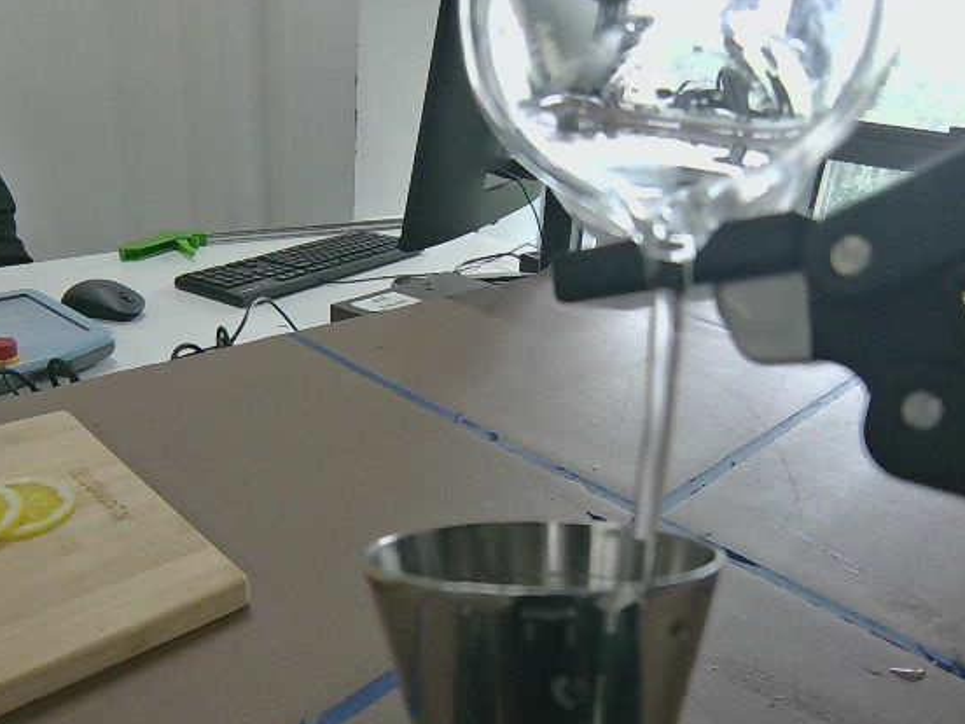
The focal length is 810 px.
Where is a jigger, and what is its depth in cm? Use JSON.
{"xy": [546, 654], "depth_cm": 9.5}
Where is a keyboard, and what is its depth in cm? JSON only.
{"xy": [282, 271], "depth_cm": 123.2}
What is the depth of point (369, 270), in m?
1.336
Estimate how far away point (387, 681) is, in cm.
37.4
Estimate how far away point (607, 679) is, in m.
0.097
